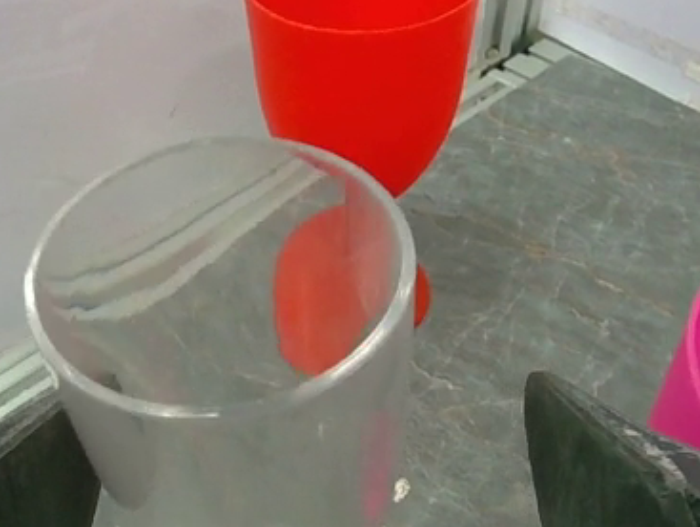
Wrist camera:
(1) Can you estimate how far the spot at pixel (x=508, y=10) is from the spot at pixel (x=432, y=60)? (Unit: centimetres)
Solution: approx 34.9 centimetres
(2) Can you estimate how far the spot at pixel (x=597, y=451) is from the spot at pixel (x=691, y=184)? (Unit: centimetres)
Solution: approx 36.7 centimetres
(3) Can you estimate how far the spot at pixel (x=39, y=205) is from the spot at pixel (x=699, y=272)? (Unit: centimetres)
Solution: approx 34.0 centimetres
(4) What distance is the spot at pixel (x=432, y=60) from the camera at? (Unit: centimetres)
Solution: I'd say 24.7 centimetres.
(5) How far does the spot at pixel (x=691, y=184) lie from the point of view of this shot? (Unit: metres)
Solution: Maybe 0.431 metres.
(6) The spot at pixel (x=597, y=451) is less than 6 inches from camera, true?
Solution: yes
